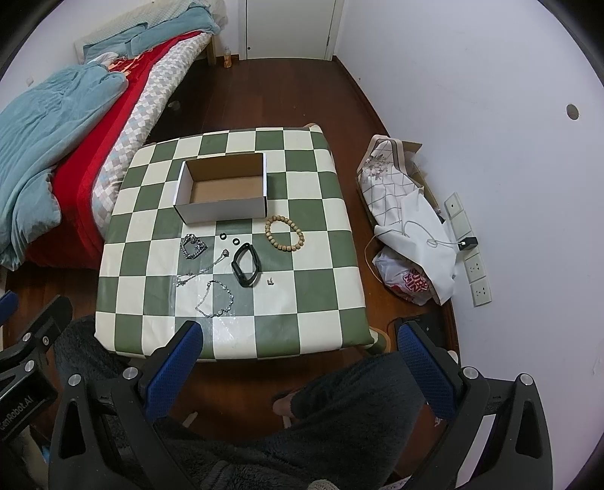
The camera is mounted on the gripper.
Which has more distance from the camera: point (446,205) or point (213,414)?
point (446,205)
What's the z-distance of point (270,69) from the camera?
157.9 cm
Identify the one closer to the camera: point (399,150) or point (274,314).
point (274,314)
